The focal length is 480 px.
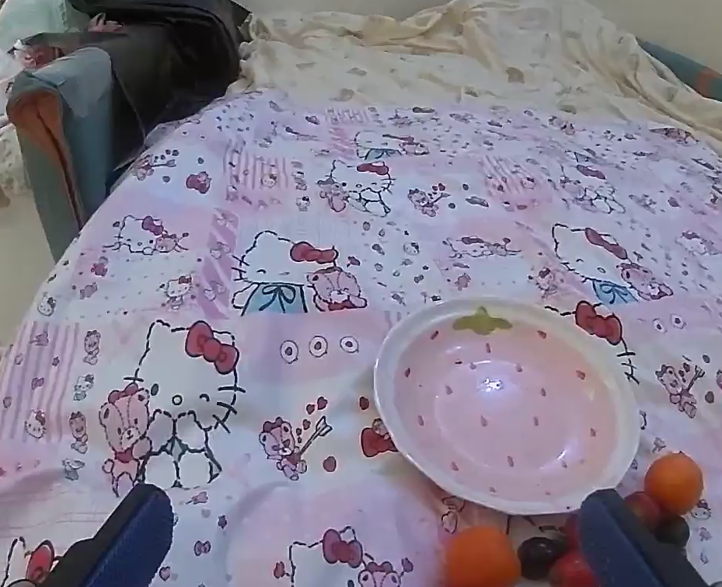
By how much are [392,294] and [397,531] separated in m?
0.205

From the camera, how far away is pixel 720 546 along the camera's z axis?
21.8 cm

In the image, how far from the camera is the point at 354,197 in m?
0.550

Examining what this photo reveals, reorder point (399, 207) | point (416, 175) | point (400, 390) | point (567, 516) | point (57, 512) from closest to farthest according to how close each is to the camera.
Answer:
point (57, 512) < point (567, 516) < point (400, 390) < point (399, 207) < point (416, 175)

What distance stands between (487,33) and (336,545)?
56.71 inches

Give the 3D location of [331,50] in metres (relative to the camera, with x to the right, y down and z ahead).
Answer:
(-0.085, -0.683, 1.221)

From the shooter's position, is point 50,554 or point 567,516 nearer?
point 50,554

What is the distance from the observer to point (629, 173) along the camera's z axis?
66.4cm

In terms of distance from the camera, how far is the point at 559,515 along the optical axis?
10.13 inches

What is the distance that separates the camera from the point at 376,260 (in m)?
0.448

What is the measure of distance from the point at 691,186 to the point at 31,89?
92.4 centimetres

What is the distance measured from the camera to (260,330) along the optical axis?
13.78 inches

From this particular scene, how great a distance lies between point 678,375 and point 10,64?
106.3 cm

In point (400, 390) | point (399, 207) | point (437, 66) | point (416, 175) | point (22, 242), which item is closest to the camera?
point (400, 390)

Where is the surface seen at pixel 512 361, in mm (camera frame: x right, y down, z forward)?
(123, 53, 374)

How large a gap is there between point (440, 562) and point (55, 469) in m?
0.244

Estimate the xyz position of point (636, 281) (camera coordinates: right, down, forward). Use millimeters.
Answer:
(284, -20, 437)

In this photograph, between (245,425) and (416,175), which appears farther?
(416,175)

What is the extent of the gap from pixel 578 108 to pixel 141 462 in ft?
3.758

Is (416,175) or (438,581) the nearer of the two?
(438,581)

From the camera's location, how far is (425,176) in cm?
59.6

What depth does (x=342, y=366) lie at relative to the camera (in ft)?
1.113

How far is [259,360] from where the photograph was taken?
0.332 meters
